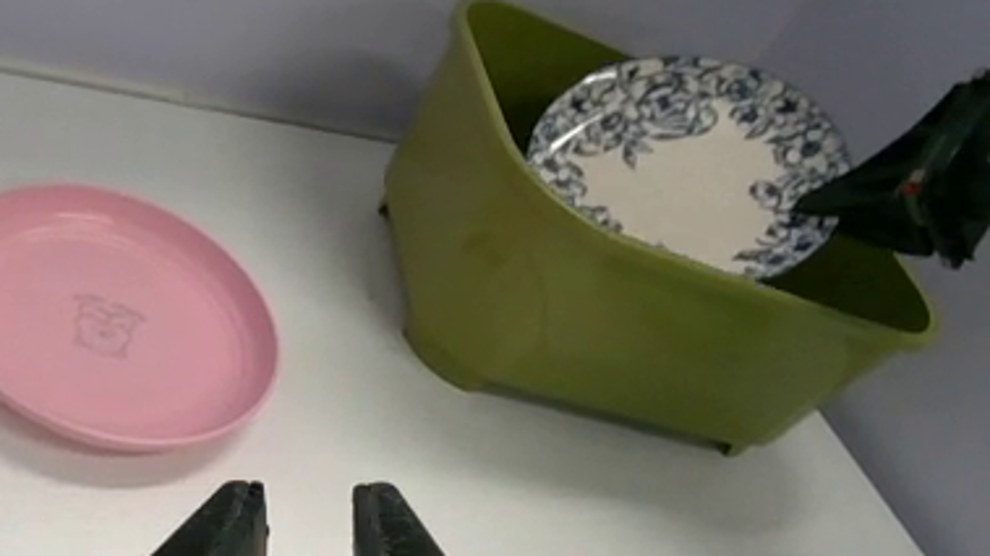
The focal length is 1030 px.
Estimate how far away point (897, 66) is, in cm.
88.6
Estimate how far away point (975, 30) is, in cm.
83.2
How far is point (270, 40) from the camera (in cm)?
79.7
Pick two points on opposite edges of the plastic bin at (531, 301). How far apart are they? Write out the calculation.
Physical span ≈ 35.9 cm
Edges: (396, 157), (876, 363)
Span in pixels = √((876 − 396)² + (363 − 157)²) = 522 px
